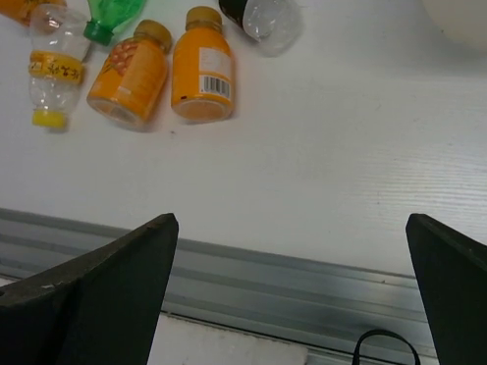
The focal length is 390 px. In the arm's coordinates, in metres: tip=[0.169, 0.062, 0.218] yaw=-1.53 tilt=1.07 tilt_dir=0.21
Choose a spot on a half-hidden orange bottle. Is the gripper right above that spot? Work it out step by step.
Half-hidden orange bottle: at (202, 99)
Spot straight below the gripper: (362, 233)
Offset right in the picture ≈ -0.142 m
Offset up in the picture ≈ 0.129 m
Picture right, in the arm's axes = (cos(yaw), sin(yaw)) = (cos(-1.53), sin(-1.53)) = (0.041, -0.999)
Picture up, in the arm's axes = (-sin(yaw), cos(yaw)) = (0.999, 0.041)
Move = offset right * picture right + offset up * picture up = -0.142 * (0.041, -0.999) + 0.129 * (0.999, 0.041) = (0.123, 0.147) m
New position = tip + move = (0.169, 0.062) + (0.123, 0.147) = (0.292, 0.209) m
Length of the move = sqrt(0.123^2 + 0.147^2) = 0.192 m
Lined up (within 0.02 m)? 0.192 >= 0.02, so no
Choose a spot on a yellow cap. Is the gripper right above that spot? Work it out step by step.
Yellow cap: at (47, 119)
Spot straight below the gripper: (362, 233)
Offset right in the picture ≈ -0.370 m
Offset up in the picture ≈ 0.139 m
Picture right, in the arm's axes = (cos(yaw), sin(yaw)) = (cos(-1.53), sin(-1.53)) = (0.041, -0.999)
Picture up, in the arm's axes = (-sin(yaw), cos(yaw)) = (0.999, 0.041)
Move = offset right * picture right + offset up * picture up = -0.370 * (0.041, -0.999) + 0.139 * (0.999, 0.041) = (0.124, 0.375) m
New position = tip + move = (0.169, 0.062) + (0.124, 0.375) = (0.293, 0.437) m
Length of the move = sqrt(0.124^2 + 0.375^2) = 0.395 m
Lined up (within 0.02 m)? 0.395 >= 0.02, so no
